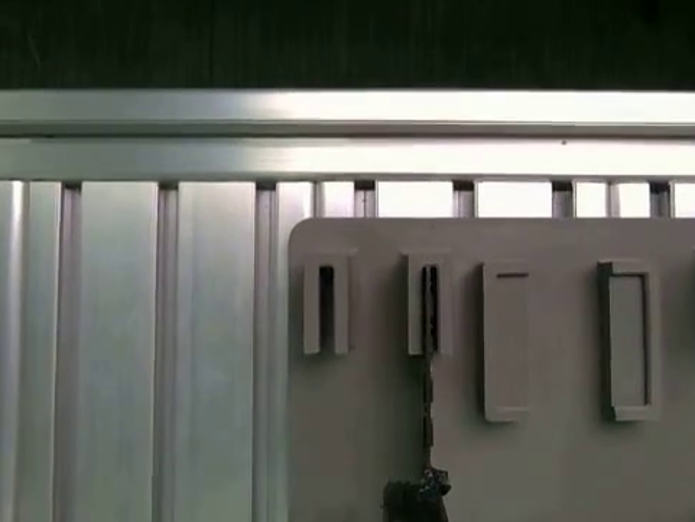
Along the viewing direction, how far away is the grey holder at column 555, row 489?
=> Somewhere near 21.7 cm.
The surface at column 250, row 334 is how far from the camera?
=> The surface at column 250, row 334 sits about 22.8 cm away.
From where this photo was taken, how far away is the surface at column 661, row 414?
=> The depth is 20.5 cm.
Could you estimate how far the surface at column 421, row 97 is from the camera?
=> The camera is 22.7 cm from the surface at column 421, row 97.
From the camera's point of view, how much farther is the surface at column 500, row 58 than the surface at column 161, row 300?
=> 79.5 cm.
